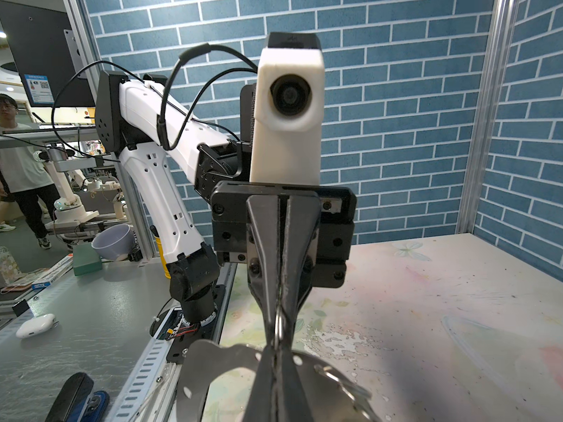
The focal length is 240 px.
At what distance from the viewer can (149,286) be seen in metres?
0.609

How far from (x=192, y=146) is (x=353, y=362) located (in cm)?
38.6

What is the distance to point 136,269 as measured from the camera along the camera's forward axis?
2.269 ft

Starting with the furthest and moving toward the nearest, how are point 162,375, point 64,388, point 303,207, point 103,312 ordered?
1. point 103,312
2. point 162,375
3. point 64,388
4. point 303,207

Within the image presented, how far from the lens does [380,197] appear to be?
2.449ft

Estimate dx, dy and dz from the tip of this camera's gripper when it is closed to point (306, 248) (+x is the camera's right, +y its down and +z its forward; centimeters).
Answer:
(1.6, -3.5, 3.2)

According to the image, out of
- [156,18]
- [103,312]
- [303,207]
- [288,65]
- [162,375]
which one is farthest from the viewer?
[156,18]

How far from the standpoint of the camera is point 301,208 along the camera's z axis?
143 mm

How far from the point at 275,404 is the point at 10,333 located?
2.501 ft

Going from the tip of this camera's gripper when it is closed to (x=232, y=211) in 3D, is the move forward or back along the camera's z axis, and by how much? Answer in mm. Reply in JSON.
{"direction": "forward", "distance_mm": 73}

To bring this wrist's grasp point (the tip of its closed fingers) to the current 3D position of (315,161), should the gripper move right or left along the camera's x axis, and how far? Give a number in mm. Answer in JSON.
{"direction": "right", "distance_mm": 27}

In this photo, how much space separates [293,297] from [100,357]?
1.675 feet

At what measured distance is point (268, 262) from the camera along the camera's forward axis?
0.385ft

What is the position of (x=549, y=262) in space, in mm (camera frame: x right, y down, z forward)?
(606, 110, 558)

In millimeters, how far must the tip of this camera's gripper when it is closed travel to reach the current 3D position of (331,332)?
384

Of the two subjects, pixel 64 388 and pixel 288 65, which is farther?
pixel 64 388

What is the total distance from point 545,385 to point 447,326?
121 millimetres

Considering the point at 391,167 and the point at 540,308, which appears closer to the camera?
the point at 540,308

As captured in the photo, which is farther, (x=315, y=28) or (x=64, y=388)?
(x=315, y=28)

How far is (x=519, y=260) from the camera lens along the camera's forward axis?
58.6cm

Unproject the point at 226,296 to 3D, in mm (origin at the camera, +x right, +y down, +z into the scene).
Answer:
(-128, 185, 537)

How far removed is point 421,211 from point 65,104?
1.088m

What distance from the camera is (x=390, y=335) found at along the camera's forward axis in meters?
0.418

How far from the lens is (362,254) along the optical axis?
67.3 cm

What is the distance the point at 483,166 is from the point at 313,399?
0.846 metres

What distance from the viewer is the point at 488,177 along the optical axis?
27.52 inches

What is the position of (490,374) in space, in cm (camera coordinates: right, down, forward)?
(29.9, 21.9, 34.5)
